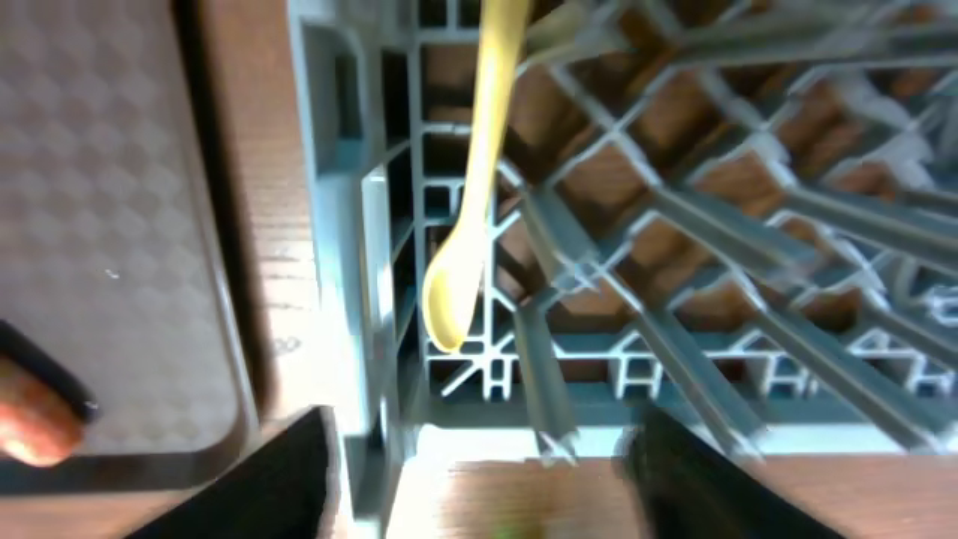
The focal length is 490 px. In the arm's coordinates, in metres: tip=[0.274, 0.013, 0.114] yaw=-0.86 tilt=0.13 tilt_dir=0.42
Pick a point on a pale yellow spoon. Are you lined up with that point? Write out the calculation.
Pale yellow spoon: at (454, 271)
Where the gripper would land: (466, 282)
Offset right in the picture ~ -0.005 m
Offset up in the picture ~ 0.005 m
Picture right, in the arm's axes = (cos(yaw), sin(yaw)) = (cos(-0.86), sin(-0.86)) = (0.652, -0.758)
Picture up, in the arm's axes = (-sin(yaw), cos(yaw)) = (0.758, 0.652)
Move = offset right * picture right + offset up * picture up = -0.005 * (0.652, -0.758) + 0.005 * (0.758, 0.652) = (0.001, 0.007) m
New position = tip + move = (0.274, 0.013) + (0.001, 0.007) = (0.275, 0.020) m
Distance to move = sqrt(0.001**2 + 0.007**2) = 0.007 m
Lined up (within 0.02 m)? 0.007 < 0.02, so yes
